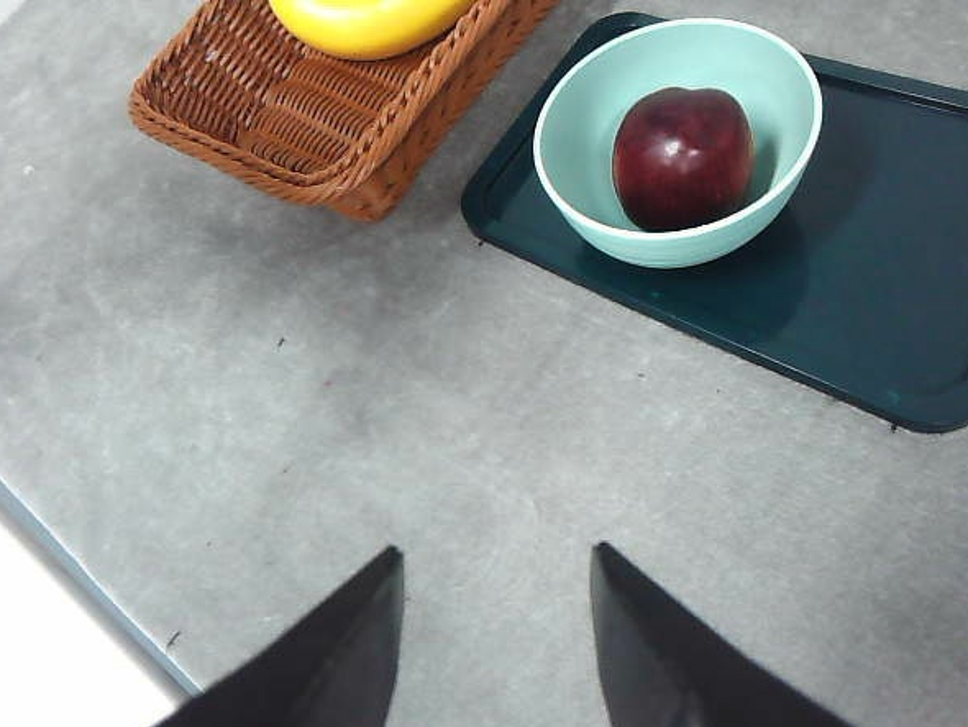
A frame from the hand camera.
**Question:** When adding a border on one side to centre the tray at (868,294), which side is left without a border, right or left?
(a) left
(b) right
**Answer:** (a)

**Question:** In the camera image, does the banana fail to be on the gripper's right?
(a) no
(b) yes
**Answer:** (b)

